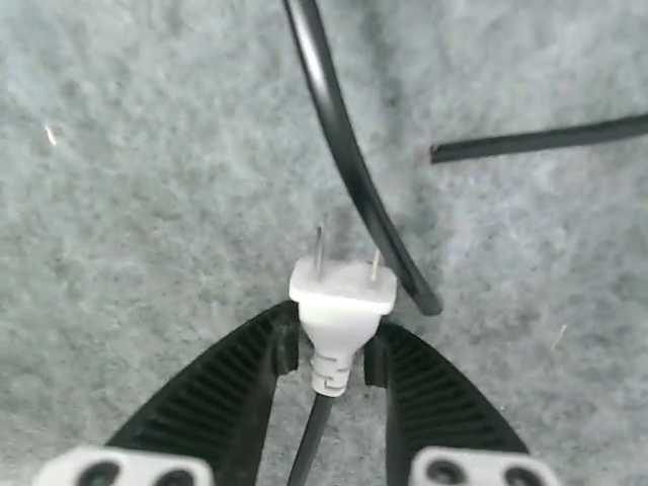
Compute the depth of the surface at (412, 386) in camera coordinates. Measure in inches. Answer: Estimated at 3.9 in.
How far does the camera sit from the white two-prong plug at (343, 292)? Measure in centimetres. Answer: Somewhere near 11.3 cm.
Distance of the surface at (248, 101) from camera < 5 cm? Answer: No
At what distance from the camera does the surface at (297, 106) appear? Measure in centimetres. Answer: I'd estimate 11.5 cm.
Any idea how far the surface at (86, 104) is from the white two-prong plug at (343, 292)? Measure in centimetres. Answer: Roughly 8.0 cm.
